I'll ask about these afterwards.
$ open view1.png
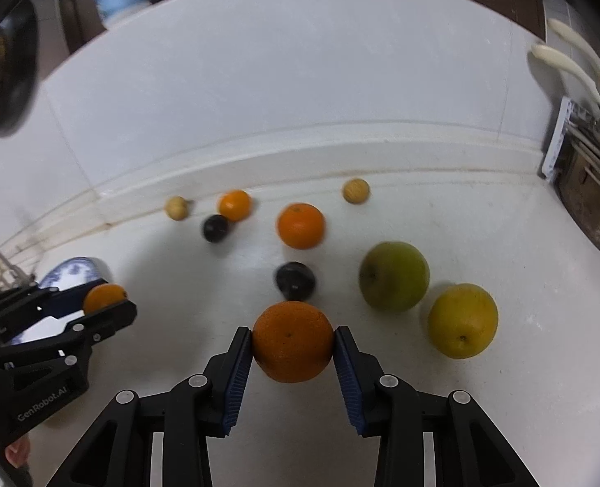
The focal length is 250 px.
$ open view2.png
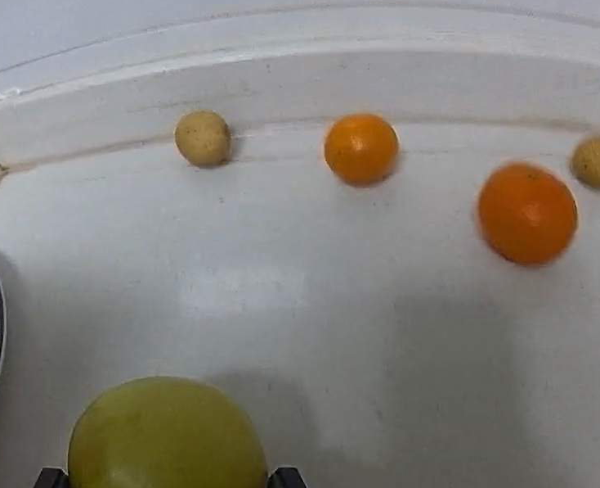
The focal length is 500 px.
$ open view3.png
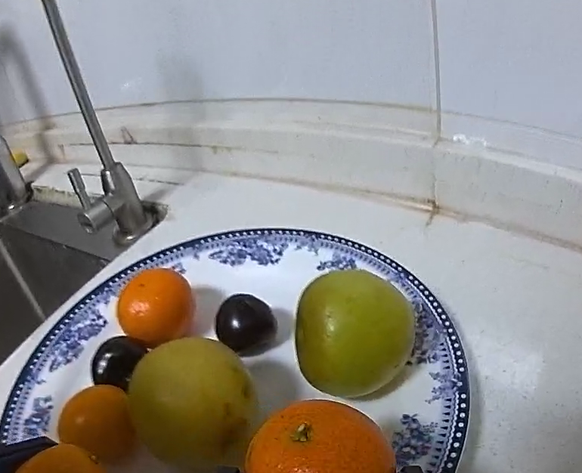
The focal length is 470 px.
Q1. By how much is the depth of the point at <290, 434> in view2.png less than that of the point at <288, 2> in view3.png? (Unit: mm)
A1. 138

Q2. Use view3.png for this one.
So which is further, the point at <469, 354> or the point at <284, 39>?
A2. point at <284, 39>

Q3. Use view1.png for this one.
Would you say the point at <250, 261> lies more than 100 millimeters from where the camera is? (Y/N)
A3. Y

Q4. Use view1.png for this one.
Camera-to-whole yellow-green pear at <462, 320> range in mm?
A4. 119

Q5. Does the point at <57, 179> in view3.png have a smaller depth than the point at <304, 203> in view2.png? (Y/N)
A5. N

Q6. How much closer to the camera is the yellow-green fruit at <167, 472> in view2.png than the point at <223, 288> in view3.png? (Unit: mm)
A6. 159

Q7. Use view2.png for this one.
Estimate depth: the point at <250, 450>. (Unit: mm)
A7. 105

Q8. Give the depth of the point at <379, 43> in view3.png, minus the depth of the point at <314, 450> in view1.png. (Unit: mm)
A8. 152

